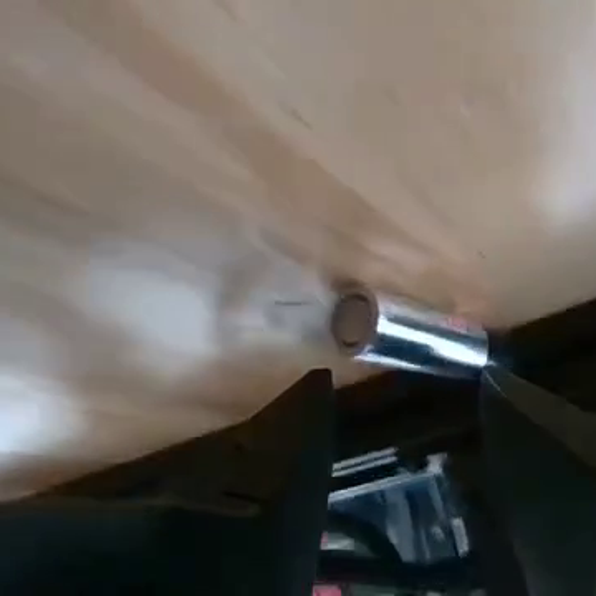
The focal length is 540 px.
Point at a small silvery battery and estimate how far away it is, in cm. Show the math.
Position in the image: (408, 336)
Opposite edges: (401, 369), (418, 306)
Size in pixels = √((418 - 401)² + (369 - 306)²) = 65 px
Physical size ≈ 1.5 cm
Distance = focal length · physical size / size in pixels = 540 · 1.5 / 65 = 12.5 cm
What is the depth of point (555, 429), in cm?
7.7
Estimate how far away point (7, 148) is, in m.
0.063
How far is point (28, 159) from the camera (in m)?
0.065
